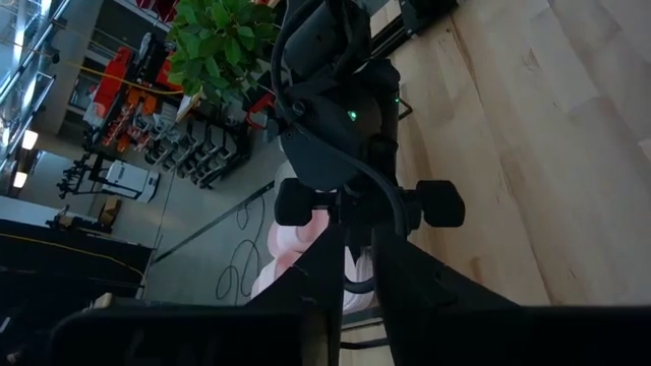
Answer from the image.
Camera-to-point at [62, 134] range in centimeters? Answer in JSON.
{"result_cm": 472}

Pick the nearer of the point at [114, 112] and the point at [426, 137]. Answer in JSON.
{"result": "point at [426, 137]"}

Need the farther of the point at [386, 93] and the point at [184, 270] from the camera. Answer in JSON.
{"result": "point at [184, 270]"}

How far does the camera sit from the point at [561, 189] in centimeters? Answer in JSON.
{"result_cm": 41}

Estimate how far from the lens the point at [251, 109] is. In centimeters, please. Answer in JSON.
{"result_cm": 305}

